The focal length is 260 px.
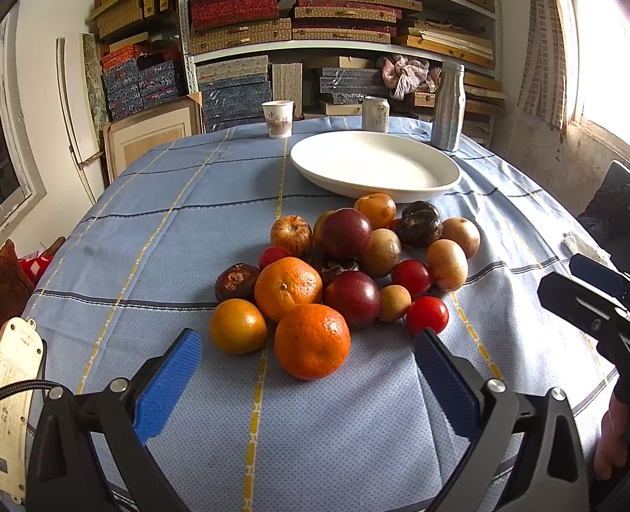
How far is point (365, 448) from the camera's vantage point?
0.113 meters

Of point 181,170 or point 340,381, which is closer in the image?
point 340,381

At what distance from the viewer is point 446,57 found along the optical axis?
105.6 cm

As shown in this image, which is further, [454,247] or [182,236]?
[182,236]

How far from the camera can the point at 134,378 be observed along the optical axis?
0.064 m

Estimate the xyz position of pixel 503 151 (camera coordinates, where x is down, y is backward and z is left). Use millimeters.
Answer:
(-725, -1333, -1311)

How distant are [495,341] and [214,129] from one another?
154.2 centimetres

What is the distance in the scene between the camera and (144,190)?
0.376 meters

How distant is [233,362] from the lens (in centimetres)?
16.2

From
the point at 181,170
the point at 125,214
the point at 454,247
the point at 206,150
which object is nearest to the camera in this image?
the point at 454,247

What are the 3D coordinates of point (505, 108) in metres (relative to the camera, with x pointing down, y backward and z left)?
(-0.989, -1.164, -1.282)

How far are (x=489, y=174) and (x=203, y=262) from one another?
521mm

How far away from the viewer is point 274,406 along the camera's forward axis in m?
0.137

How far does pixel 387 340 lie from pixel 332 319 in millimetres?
56

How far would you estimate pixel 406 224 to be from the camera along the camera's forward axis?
0.717ft

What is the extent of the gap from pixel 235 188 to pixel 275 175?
66 mm

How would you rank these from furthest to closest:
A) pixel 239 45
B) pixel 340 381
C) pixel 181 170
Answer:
1. pixel 239 45
2. pixel 181 170
3. pixel 340 381

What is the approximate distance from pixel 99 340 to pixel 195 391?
0.385ft

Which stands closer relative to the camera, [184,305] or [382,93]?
[184,305]

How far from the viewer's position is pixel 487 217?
0.297 meters

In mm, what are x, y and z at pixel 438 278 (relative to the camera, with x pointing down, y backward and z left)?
(18, -189, -98)

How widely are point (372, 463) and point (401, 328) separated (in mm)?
98

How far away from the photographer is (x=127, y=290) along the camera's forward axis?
0.211 m
